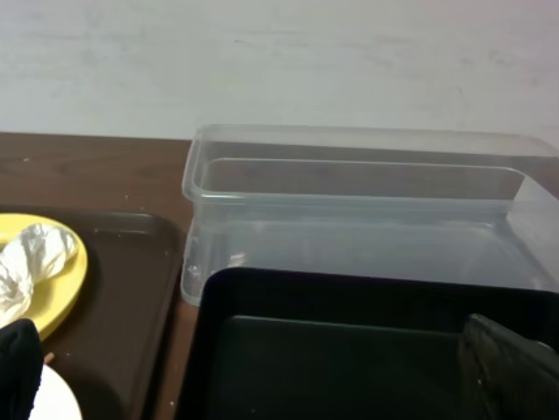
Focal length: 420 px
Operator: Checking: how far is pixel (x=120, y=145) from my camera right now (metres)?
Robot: Its depth is about 0.575 metres.
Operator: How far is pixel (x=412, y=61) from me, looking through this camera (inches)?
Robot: Looks like 22.3 inches.
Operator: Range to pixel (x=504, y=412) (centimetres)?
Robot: Looks like 8.5 centimetres.
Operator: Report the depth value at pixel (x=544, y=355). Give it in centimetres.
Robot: The depth is 7.7 centimetres.
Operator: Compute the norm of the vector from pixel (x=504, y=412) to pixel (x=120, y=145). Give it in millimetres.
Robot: Looks like 573 millimetres.
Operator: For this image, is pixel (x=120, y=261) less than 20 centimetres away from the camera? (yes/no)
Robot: No
